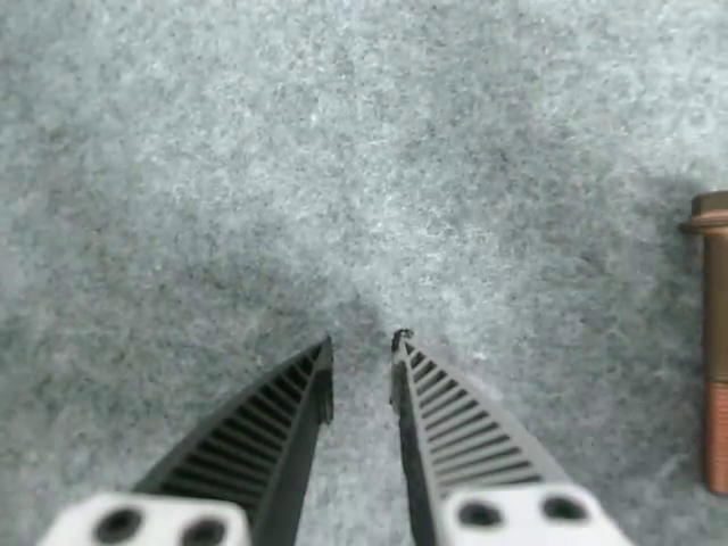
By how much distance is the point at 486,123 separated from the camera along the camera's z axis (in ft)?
0.458

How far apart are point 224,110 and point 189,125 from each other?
1.0 cm

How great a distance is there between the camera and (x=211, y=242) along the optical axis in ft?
0.448

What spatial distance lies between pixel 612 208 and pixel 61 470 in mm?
158

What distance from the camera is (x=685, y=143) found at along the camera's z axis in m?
0.139

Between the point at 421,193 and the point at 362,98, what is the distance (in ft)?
0.102

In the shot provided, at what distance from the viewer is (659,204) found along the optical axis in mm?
137

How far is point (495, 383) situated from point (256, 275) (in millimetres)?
68

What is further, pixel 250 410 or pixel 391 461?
pixel 391 461

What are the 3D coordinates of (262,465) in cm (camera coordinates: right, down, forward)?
(-1.7, 3.2, 8.6)

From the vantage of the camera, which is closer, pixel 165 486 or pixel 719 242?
pixel 165 486

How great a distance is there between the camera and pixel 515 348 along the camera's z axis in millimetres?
133

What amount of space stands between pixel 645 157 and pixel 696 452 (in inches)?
3.04

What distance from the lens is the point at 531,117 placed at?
14.0cm

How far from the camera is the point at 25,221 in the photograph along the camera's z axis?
0.452 feet

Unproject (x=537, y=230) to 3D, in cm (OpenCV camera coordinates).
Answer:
(4.6, -1.1, 13.6)

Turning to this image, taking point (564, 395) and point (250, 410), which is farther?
point (564, 395)

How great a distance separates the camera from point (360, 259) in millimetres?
136

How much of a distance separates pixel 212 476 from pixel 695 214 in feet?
0.425

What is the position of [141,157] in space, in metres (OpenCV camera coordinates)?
(-0.060, -0.031, 0.139)

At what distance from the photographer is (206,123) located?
140mm
